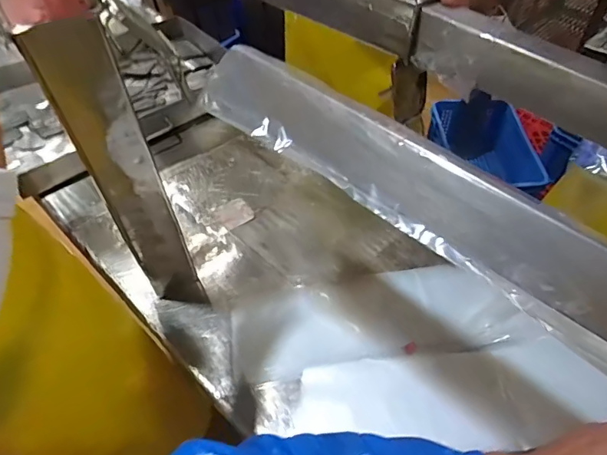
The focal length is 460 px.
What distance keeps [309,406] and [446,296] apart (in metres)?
0.356

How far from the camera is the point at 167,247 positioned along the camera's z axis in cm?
94.3

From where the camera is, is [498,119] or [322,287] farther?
[498,119]

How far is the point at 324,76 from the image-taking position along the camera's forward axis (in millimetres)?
1214

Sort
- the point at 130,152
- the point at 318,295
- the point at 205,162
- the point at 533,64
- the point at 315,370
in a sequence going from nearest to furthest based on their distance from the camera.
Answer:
the point at 533,64, the point at 130,152, the point at 315,370, the point at 318,295, the point at 205,162

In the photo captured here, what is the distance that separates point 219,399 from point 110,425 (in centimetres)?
24.9

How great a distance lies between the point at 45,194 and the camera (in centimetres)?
124.4

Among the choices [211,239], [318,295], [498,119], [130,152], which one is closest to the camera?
[130,152]

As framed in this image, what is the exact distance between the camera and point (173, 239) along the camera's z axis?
94.1cm

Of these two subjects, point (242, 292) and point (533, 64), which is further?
point (242, 292)

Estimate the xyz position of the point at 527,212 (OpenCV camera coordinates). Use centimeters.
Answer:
(21.8, -1.4, 42.5)

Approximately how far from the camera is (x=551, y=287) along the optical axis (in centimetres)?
41.7

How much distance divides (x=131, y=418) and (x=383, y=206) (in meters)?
0.799

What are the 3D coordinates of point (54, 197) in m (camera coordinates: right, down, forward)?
(-0.607, -0.074, 1.234)

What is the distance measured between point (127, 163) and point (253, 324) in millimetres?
414

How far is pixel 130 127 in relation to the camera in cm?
71.2

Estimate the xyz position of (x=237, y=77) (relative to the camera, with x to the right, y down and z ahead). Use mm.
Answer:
(-85, -198, 628)

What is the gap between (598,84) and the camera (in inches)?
21.33

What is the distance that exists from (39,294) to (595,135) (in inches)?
32.81

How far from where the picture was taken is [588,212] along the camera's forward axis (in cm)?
95.0

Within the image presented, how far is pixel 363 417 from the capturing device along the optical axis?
86.5cm

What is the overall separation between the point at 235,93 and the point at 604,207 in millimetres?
792

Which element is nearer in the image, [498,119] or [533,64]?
[533,64]
